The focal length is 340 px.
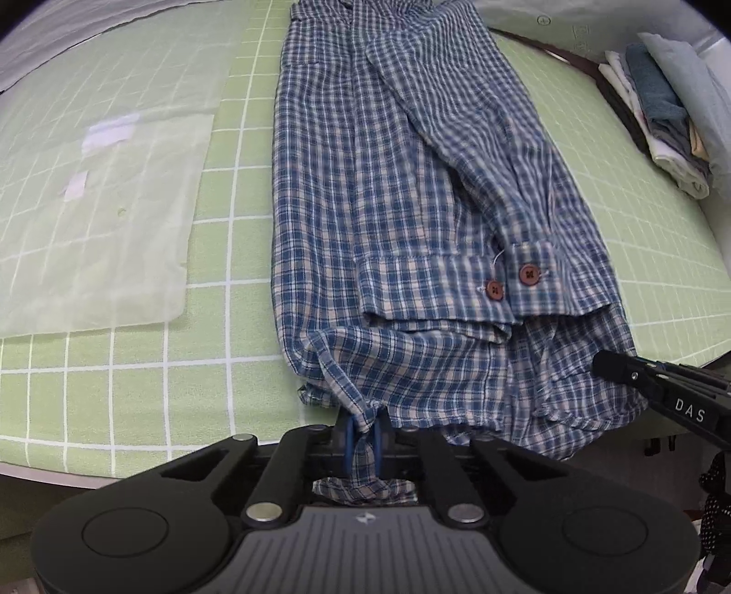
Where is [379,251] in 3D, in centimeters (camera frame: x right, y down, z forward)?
(0.8, -5.1, 21.0)

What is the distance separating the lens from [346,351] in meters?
0.16

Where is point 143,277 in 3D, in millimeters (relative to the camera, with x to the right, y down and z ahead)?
(-142, -35, 182)

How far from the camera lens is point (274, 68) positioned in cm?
26.6

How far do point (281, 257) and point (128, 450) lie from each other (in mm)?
147

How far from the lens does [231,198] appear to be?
0.692ft

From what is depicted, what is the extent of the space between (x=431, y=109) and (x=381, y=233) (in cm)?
13.3

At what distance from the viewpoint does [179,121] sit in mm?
223

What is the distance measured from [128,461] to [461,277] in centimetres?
23.0

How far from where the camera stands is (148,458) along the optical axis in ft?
0.51

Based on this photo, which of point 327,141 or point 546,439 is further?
point 327,141

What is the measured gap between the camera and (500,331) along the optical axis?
20.1 cm

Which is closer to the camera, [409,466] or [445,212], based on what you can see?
[409,466]

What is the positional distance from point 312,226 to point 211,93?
19.8 cm

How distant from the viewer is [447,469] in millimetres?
76

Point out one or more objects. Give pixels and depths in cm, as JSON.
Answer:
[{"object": "blue-and-white checked cotton shirt", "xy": [366, 192], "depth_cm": 22.5}, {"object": "translucent white plastic sheet", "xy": [92, 220], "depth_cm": 18.3}, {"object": "counter", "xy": [219, 256], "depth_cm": 19.8}]

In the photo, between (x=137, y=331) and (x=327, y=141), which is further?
(x=327, y=141)

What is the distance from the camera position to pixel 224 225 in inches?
8.04
